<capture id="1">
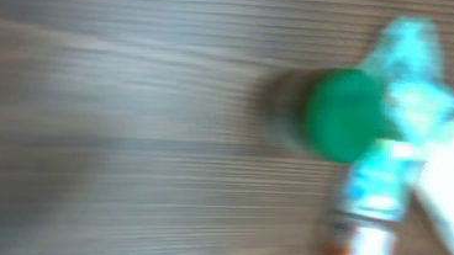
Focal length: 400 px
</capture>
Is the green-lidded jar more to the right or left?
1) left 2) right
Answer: 2) right
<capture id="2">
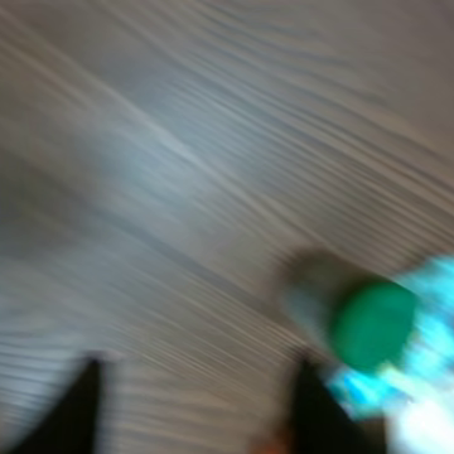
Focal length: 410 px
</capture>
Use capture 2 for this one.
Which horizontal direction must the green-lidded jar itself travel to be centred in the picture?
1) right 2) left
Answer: 2) left
